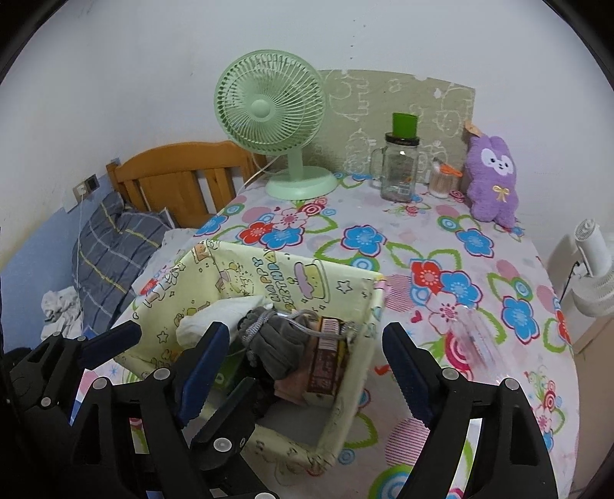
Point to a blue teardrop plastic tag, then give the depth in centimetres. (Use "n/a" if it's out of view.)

n/a

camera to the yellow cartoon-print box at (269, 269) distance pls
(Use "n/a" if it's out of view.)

Approx. 22.8 cm.

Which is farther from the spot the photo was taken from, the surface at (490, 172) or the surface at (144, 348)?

The surface at (490, 172).

